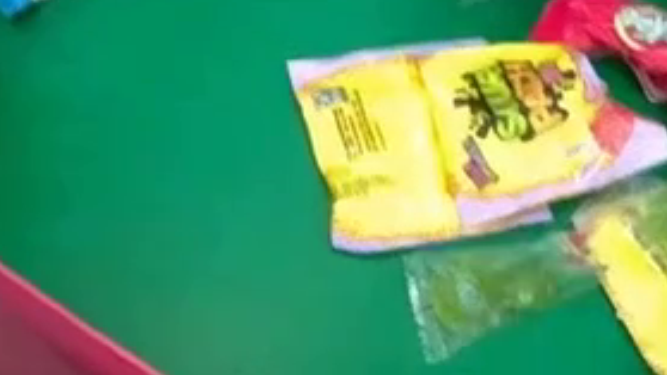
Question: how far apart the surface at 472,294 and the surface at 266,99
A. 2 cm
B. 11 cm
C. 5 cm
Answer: B

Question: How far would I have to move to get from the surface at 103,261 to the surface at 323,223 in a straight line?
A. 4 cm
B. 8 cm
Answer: B

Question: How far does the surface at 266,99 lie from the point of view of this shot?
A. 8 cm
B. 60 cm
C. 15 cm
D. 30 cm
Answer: D

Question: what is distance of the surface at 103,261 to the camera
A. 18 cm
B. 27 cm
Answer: B

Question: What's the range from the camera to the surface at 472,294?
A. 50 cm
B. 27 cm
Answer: B

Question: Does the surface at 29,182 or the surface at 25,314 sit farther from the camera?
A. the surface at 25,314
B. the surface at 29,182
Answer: B

